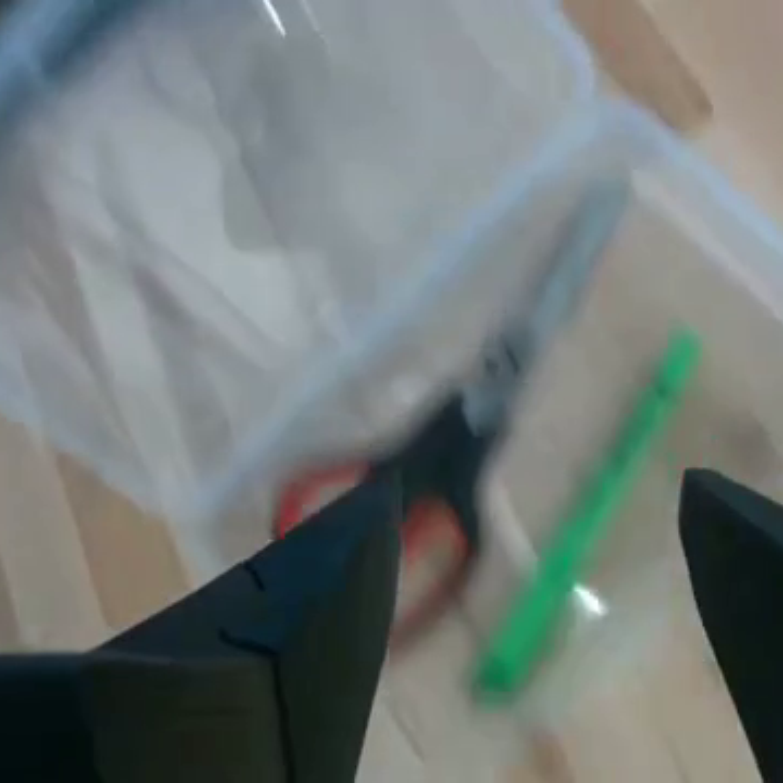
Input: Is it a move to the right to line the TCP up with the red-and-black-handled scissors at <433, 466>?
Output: no
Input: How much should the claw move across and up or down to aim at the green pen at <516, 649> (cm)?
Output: 0.1cm to the left; 11.0cm down
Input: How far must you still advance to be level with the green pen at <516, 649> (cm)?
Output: 9.8cm
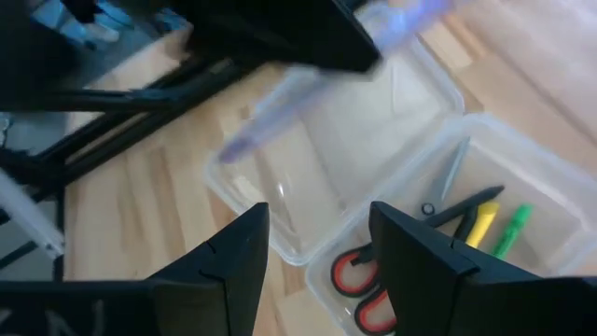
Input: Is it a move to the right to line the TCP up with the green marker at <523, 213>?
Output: yes
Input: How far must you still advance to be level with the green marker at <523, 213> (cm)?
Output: 12.1cm
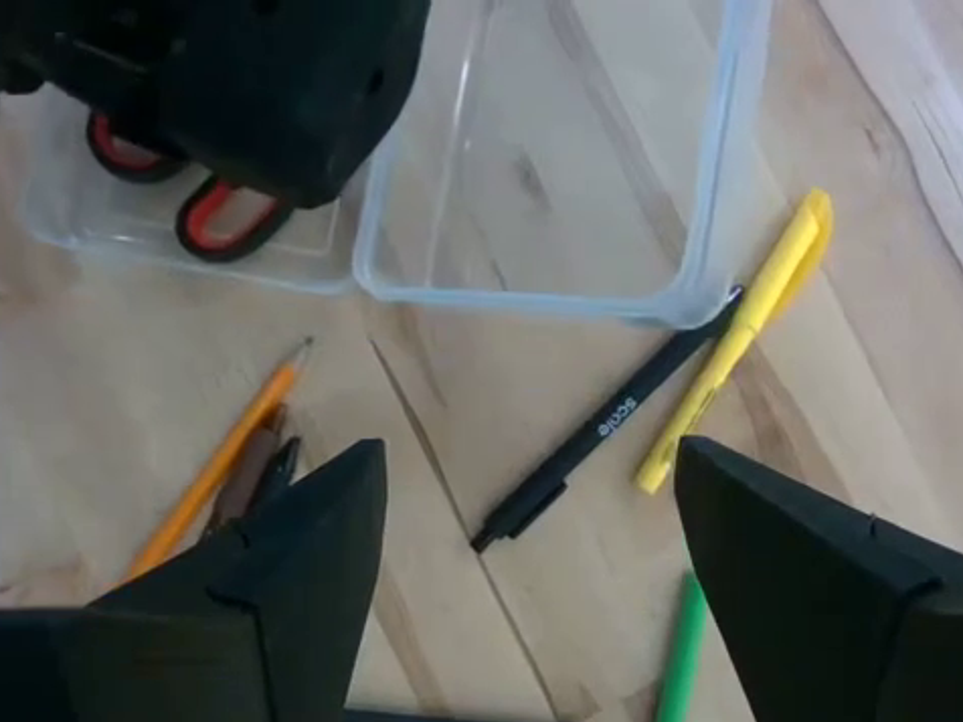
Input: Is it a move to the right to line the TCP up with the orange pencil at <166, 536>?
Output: no
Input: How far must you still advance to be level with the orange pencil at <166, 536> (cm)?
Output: 11.0cm
